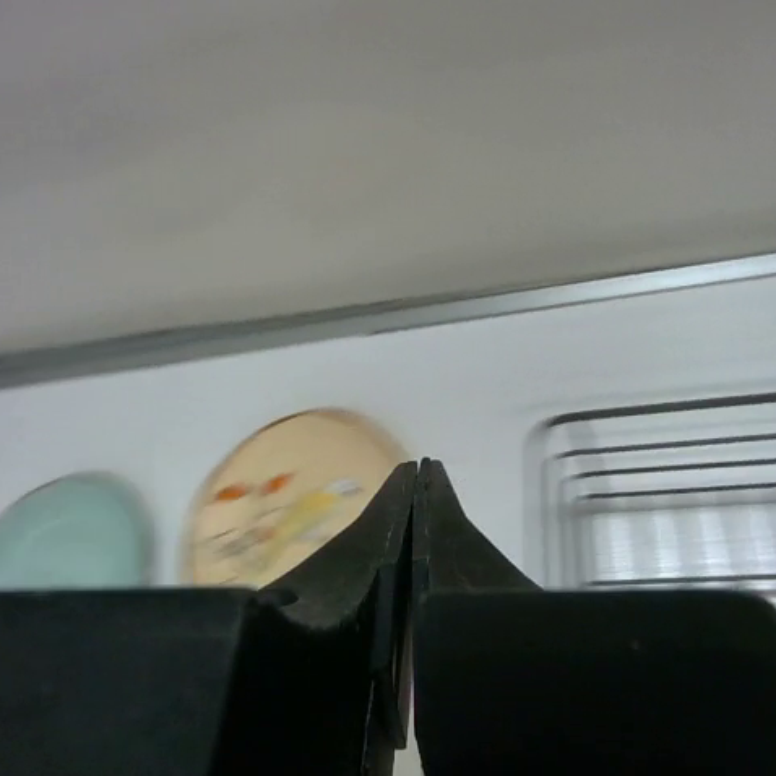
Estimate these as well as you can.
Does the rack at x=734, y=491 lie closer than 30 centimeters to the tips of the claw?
No.
